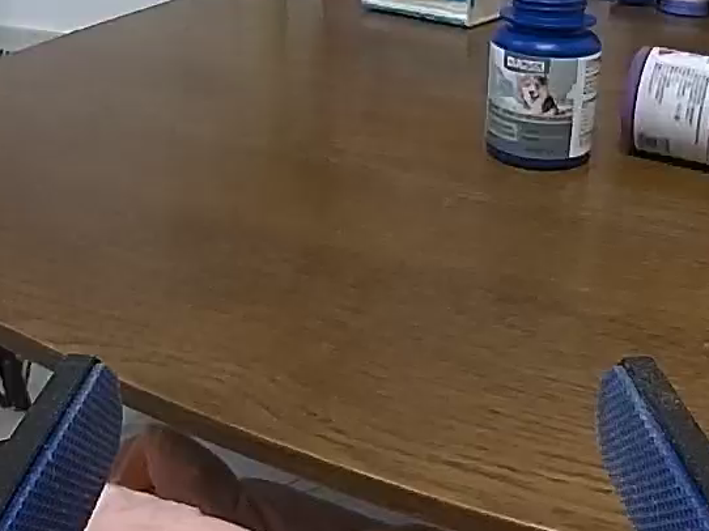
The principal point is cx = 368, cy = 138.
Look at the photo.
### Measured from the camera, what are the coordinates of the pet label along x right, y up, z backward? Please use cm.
(10.0, 3.9, -42.8)

